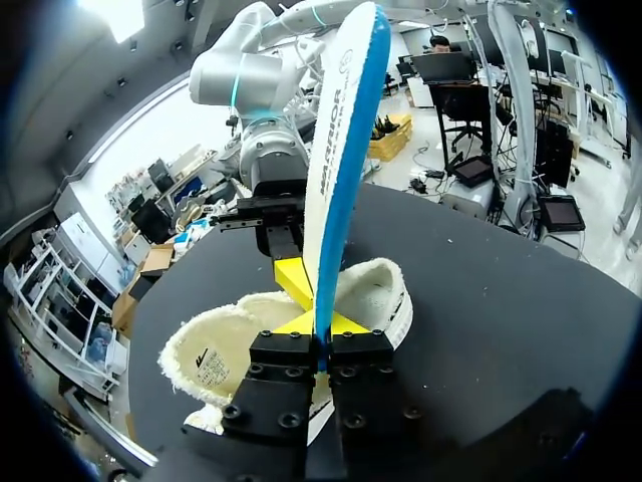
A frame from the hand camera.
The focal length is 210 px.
Along the camera's viewing axis, the spot at (457, 268) is 7 in out.
Straight-line distance, the spot at (329, 326) to the shoe at (221, 341): 3 in.
When the spot at (423, 378) and the spot at (413, 247) are compared by distance to the camera, the closer is the spot at (423, 378).
Between the spot at (444, 336) and the spot at (185, 190), the distance is 174 in.
As the crow flies, the spot at (173, 96) to the spot at (457, 268) is 198 in.
